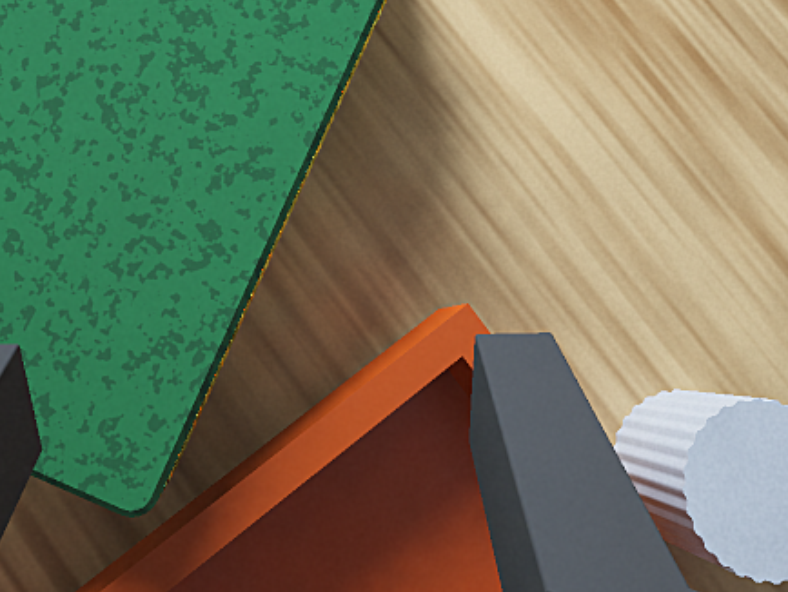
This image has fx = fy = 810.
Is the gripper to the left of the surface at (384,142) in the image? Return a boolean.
True
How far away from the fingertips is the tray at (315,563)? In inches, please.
Roughly 2.7 inches.
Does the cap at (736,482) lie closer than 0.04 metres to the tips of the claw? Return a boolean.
False
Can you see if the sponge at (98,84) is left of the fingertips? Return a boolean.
True
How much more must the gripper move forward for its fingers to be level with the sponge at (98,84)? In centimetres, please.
Still 4.8 centimetres.
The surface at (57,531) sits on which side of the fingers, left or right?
Pretty sure it's left.
